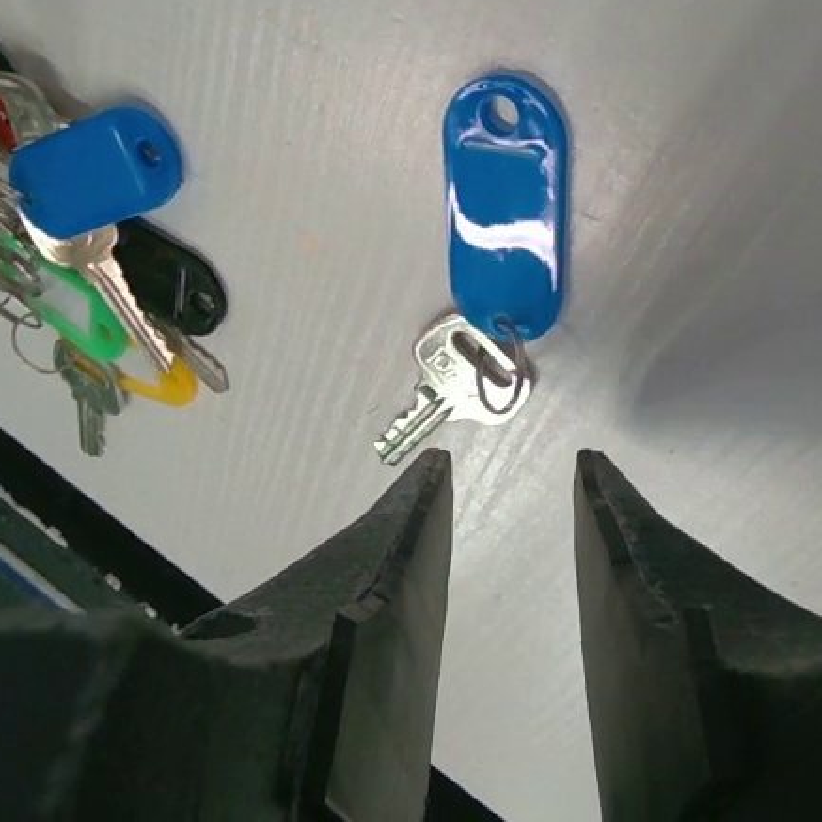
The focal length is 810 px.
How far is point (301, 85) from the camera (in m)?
0.15
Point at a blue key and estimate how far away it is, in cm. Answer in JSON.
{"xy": [505, 136], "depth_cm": 13.3}
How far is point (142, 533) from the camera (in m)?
0.28
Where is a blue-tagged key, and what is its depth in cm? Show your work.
Position in the image: (94, 173)
Opposite edges: (78, 120), (115, 222)
Apparent span = √((115 - 78)² + (222 - 120)²) = 109 px
True span ≈ 2.3 cm
Depth = focal length · true span / apparent span = 810 · 2.3 / 109 = 17.1 cm
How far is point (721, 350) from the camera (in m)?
0.14
